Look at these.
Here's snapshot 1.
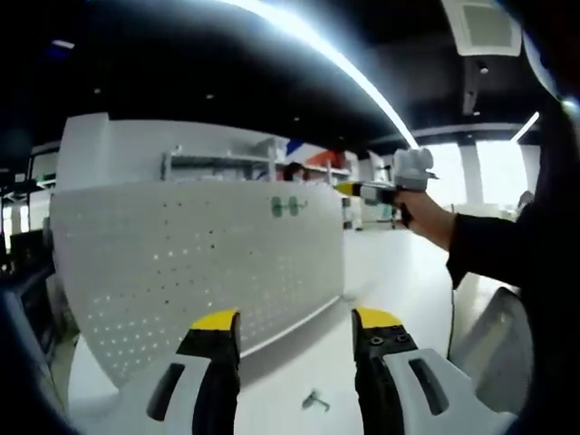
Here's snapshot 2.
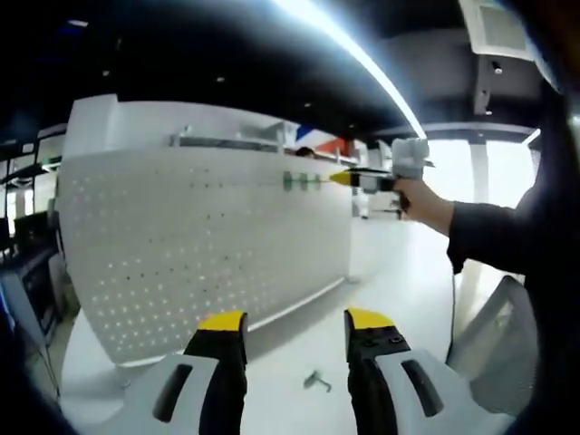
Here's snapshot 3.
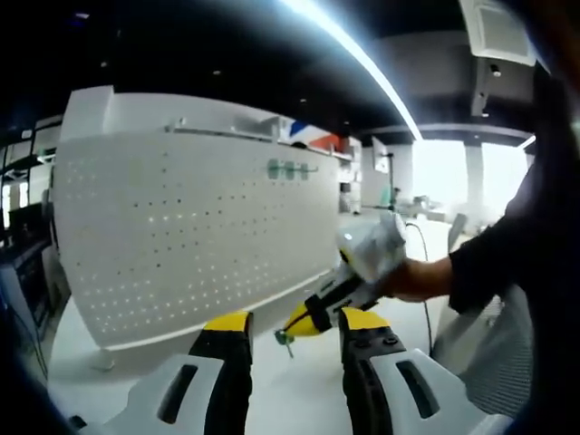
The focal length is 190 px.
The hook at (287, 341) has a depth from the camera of 0.229 m.
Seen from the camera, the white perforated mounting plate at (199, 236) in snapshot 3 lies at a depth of 0.312 m.
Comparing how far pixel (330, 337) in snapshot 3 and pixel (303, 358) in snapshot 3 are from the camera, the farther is pixel (330, 337) in snapshot 3.
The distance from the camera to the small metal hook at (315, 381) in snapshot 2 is 0.229 m.
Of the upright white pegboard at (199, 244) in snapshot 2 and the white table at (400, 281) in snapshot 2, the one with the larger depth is the white table.
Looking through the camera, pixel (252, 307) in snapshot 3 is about 0.410 m away.
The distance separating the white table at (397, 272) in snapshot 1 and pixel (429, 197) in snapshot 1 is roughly 0.588 m.
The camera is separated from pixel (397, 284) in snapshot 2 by 0.531 m.
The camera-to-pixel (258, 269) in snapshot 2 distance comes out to 0.378 m.
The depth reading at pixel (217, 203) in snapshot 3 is 0.330 m.
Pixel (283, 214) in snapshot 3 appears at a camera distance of 0.448 m.
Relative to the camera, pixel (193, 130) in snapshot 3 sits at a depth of 1.868 m.
